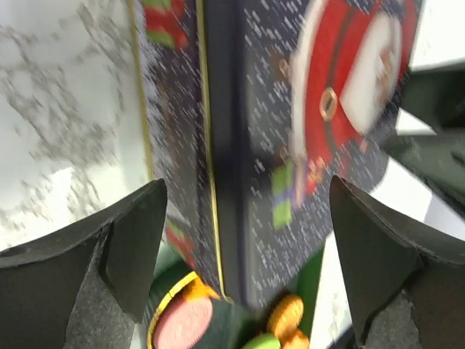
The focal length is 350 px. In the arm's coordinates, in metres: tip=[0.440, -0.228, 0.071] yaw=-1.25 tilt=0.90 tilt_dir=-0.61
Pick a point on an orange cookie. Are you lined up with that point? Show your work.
Orange cookie: at (284, 319)
Where the gripper would land, going straight down: (246, 185)
Gap right in the image: about 0.102 m
Gap up in the image: about -0.211 m
Image right, in the arm's axes = (cos(yaw), sin(yaw)) = (cos(-1.25), sin(-1.25)) = (0.315, -0.949)
Image up, in the arm's axes = (-sin(yaw), cos(yaw)) = (0.949, 0.315)
Move = gap right * image right + gap up * image up = 0.102 * (0.315, -0.949) + (-0.211) * (0.949, 0.315) = (-0.168, -0.163) m
Target = tip + move = (0.440, -0.228) + (-0.168, -0.163) = (0.272, -0.391) m
Length of the move = sqrt((-0.168)^2 + (-0.163)^2) = 0.234 m
Lined up (within 0.02 m)? 0.234 >= 0.02, so no
